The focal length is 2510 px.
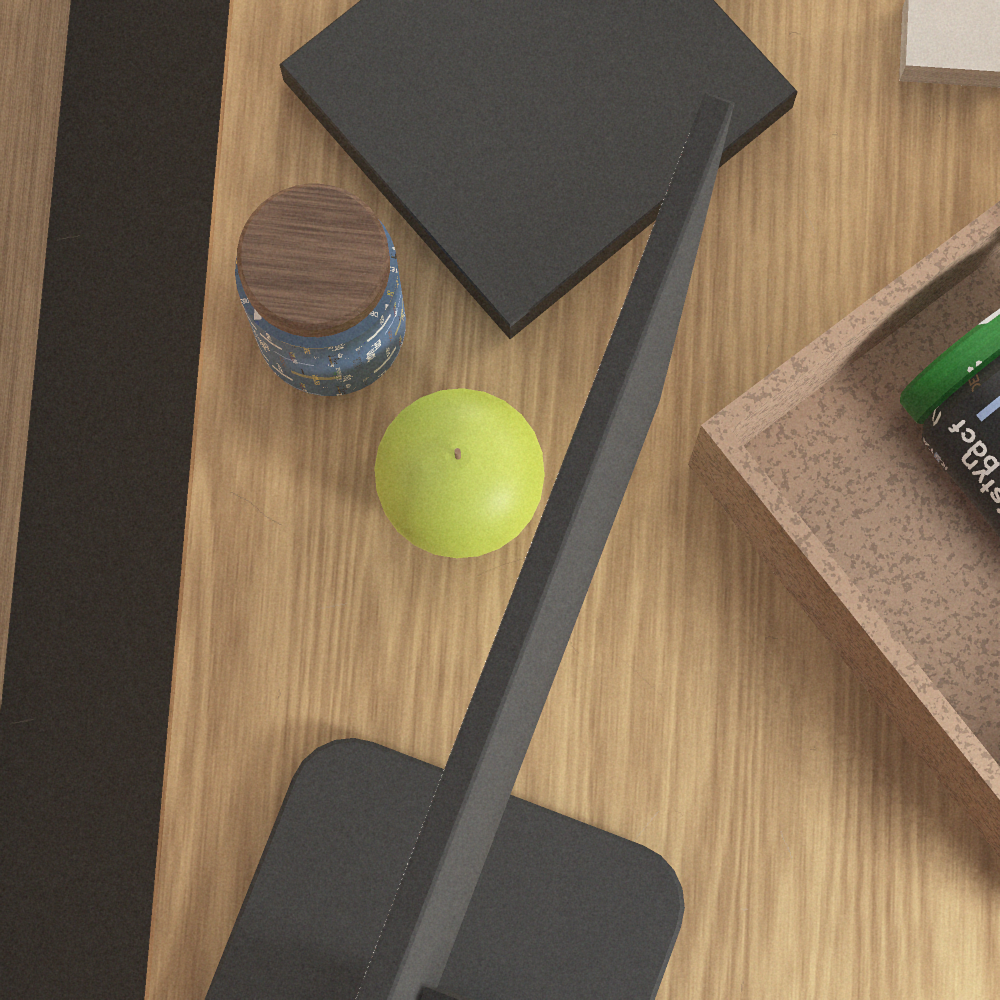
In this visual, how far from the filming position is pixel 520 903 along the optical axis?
1.02 meters

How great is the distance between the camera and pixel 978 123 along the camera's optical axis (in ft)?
3.59

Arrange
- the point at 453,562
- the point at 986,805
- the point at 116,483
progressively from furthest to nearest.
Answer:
the point at 116,483 > the point at 453,562 > the point at 986,805

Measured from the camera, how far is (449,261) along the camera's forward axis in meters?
1.07

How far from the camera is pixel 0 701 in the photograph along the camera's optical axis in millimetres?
1684

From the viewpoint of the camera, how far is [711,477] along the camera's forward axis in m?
1.04

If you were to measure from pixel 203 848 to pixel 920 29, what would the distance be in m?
0.46

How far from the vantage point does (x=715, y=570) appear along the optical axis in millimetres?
1056

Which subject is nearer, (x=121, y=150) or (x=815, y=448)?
(x=815, y=448)

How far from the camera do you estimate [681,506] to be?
1.06 metres

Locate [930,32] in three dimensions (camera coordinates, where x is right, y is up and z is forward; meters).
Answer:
(0.186, 0.201, 1.082)

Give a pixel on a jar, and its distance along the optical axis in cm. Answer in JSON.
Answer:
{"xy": [321, 289], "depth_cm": 97.1}

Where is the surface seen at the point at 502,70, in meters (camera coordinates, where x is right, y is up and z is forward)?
(0.001, 0.184, 1.077)

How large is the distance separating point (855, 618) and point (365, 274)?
23.2 cm

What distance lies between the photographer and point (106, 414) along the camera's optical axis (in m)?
1.73

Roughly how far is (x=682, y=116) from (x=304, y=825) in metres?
0.34

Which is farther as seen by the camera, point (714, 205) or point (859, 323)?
point (714, 205)

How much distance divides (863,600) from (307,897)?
255 millimetres
